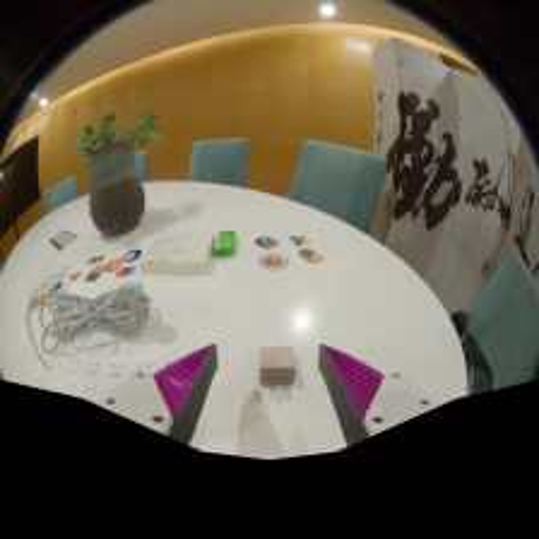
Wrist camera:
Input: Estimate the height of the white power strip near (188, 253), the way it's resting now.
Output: 2.9cm
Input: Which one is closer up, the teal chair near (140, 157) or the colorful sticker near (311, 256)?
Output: the colorful sticker
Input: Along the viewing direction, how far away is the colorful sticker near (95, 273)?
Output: 37.1cm
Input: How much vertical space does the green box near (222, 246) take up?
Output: 2.3cm
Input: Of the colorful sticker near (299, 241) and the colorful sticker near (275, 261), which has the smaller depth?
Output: the colorful sticker near (275, 261)
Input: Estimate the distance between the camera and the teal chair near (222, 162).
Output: 125.0cm
